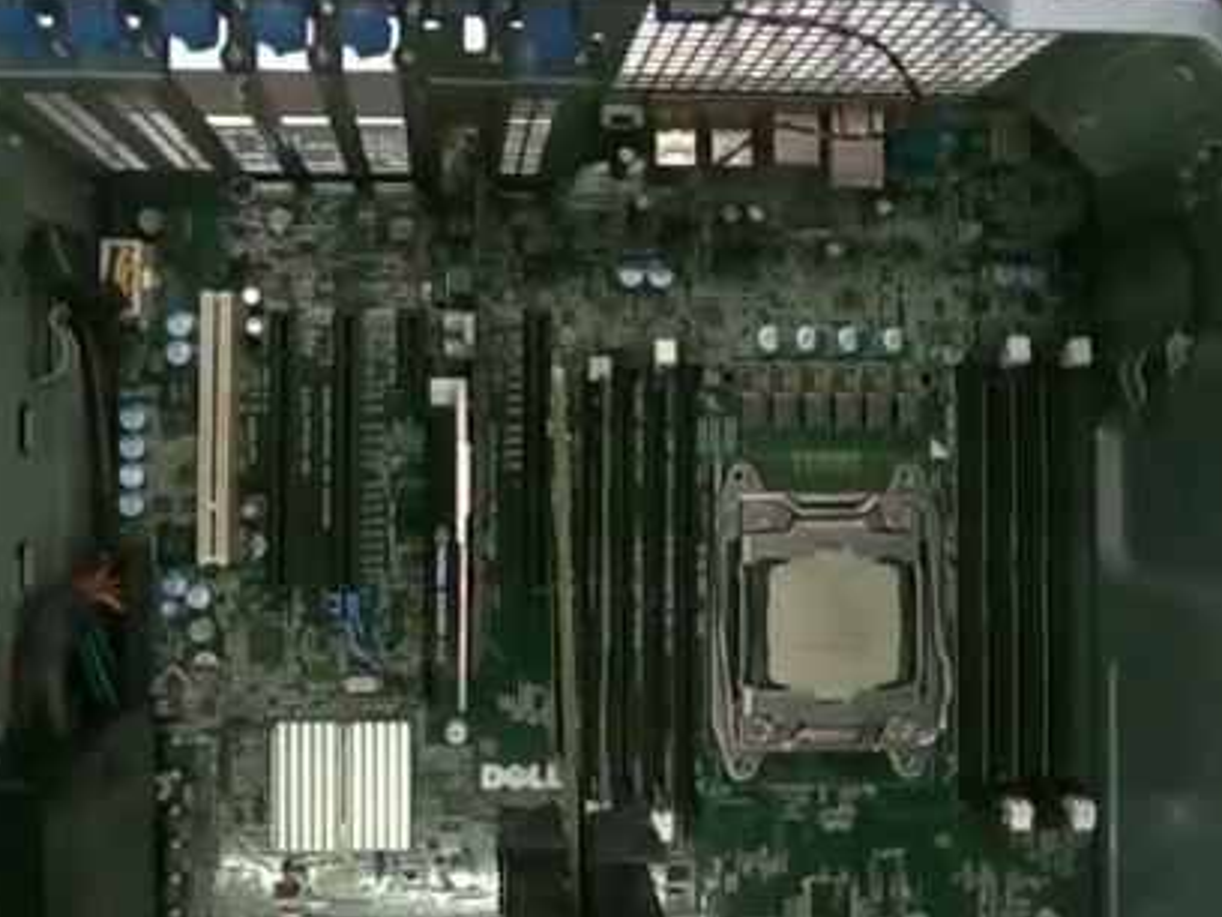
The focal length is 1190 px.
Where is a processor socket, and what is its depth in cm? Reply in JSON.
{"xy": [825, 609], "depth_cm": 38.2}
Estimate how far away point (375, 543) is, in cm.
38.2
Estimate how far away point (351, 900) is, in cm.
38.0
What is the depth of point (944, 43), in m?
0.312
